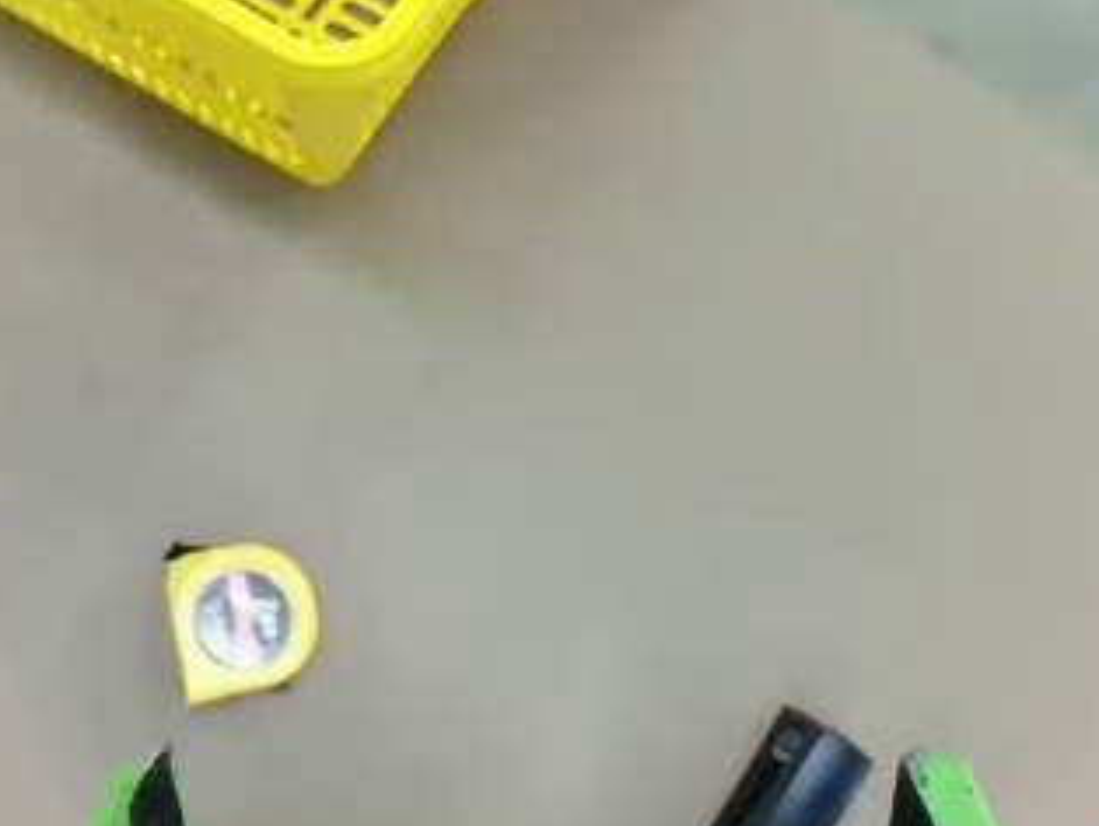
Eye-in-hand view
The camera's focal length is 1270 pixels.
> Which side of the image has the yellow tape measure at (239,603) in it, left or right? Format: JSON
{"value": "left"}
> If the camera rolled a full turn around its lens axis, which side of the image would the yellow tape measure be on, left or right? Format: JSON
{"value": "left"}
